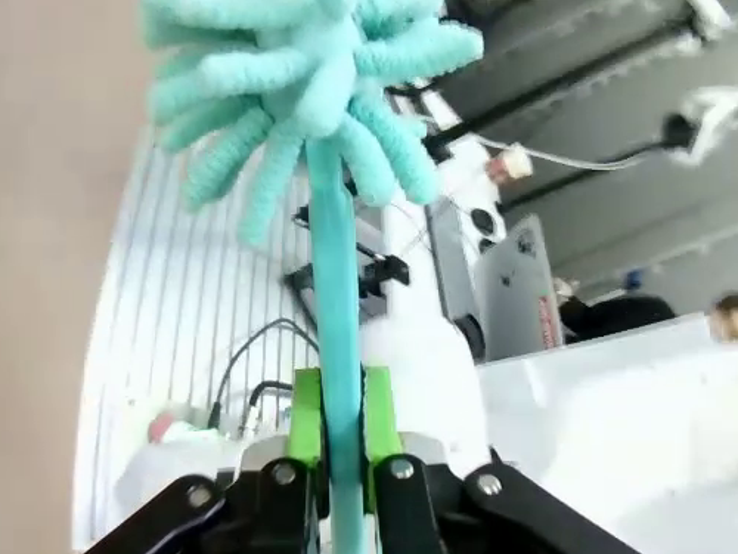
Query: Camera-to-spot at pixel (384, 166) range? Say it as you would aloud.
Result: Twelve centimetres
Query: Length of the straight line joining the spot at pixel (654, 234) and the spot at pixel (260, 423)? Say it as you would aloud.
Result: Two hundred forty-five centimetres
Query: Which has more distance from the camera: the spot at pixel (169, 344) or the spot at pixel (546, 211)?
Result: The spot at pixel (546, 211)
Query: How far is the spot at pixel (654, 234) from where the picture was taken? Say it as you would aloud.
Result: Two hundred forty-eight centimetres
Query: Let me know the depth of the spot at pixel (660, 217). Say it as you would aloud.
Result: Two hundred forty-eight centimetres
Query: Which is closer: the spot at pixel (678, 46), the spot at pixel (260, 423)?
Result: The spot at pixel (260, 423)
